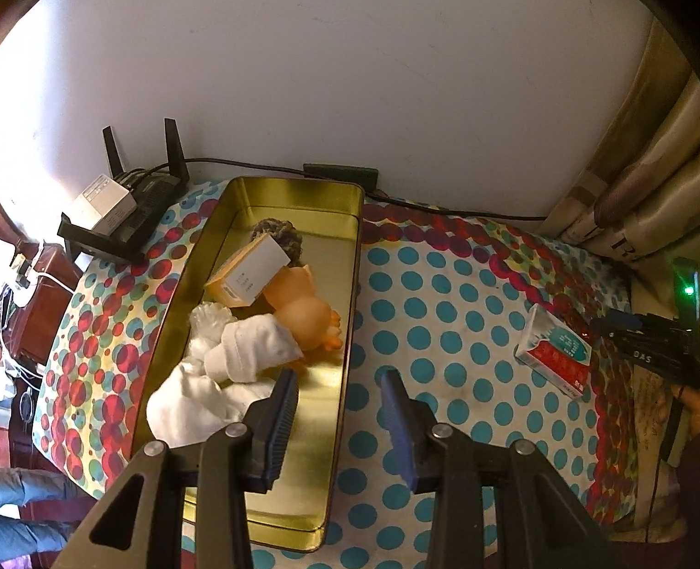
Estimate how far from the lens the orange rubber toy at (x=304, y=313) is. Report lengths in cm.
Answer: approximately 21.9 cm
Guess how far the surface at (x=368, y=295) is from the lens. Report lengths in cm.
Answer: approximately 28.5 cm
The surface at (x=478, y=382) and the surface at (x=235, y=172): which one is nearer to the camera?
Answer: the surface at (x=478, y=382)
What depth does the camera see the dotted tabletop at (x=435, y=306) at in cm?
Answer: approximately 28.5 cm
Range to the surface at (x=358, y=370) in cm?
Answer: approximately 24.7 cm
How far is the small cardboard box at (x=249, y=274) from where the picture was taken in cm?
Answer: approximately 20.0 cm
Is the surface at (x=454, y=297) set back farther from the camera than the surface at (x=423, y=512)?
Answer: yes
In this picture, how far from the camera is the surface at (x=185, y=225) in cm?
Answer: approximately 30.7 cm
